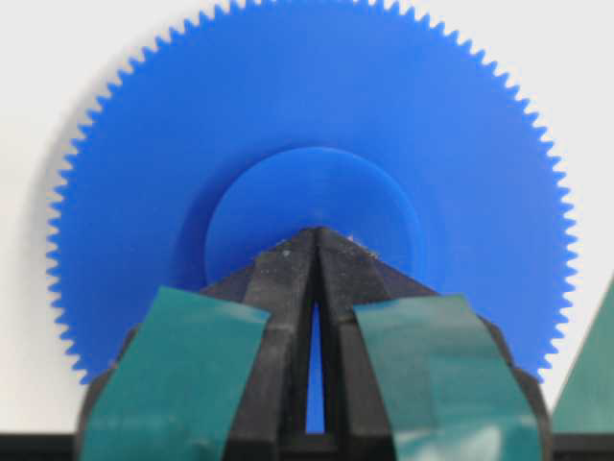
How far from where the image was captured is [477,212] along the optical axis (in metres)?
0.16

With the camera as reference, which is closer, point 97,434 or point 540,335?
point 97,434

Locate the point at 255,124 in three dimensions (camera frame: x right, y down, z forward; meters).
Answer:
(-0.010, -0.026, 0.157)

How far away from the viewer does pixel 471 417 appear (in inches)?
2.50

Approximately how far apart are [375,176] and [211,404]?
0.334ft

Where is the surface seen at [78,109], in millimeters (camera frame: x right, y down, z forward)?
(-53, -29, 148)

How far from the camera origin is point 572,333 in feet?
0.54

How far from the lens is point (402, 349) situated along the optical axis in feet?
0.25

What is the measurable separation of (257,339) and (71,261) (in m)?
0.10

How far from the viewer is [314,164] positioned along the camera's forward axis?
157 mm

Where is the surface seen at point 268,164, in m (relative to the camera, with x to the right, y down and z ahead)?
(-0.007, -0.016, 0.157)

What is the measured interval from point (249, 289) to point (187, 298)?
1.7 cm

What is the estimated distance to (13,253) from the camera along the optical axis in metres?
0.15

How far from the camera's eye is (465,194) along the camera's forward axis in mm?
158

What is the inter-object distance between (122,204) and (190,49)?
4.3cm

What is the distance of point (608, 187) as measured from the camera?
0.16m

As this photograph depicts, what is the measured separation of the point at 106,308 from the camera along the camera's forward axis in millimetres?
160

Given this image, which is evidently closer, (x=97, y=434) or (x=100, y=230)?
(x=97, y=434)

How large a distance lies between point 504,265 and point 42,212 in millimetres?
119

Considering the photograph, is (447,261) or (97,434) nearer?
(97,434)
